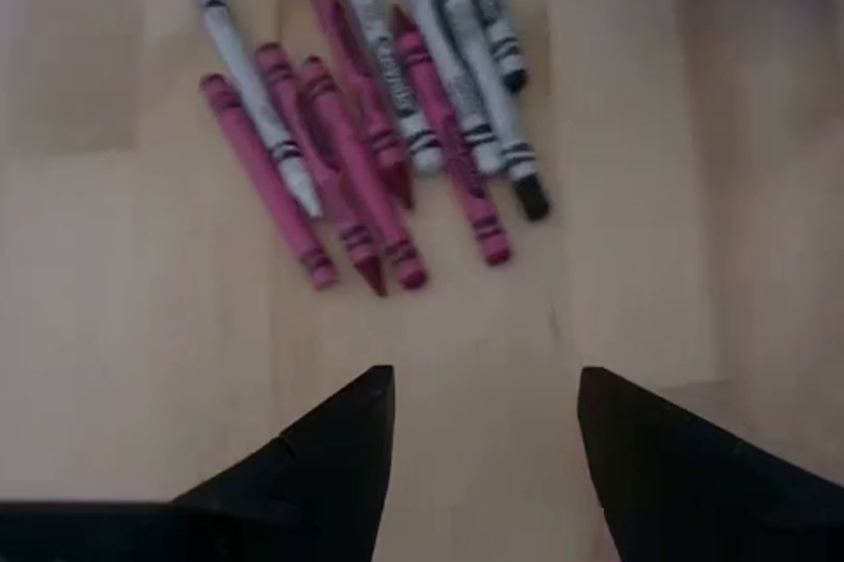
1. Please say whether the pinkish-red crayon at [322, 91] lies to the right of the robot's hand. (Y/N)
N
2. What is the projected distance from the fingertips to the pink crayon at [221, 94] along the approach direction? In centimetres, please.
About 9.4 centimetres
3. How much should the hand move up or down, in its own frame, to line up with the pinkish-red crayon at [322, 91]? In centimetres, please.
Up 5.6 centimetres
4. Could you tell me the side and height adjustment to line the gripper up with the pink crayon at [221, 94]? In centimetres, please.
Left 8.1 centimetres, up 5.5 centimetres
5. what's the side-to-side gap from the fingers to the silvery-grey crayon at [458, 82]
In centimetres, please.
Left 0.5 centimetres
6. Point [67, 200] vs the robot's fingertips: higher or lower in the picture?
Higher
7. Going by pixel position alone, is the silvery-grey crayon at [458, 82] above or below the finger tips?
Above
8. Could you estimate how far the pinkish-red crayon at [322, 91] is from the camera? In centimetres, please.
About 17.8 centimetres
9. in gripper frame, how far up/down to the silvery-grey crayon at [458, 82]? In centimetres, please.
Up 5.8 centimetres
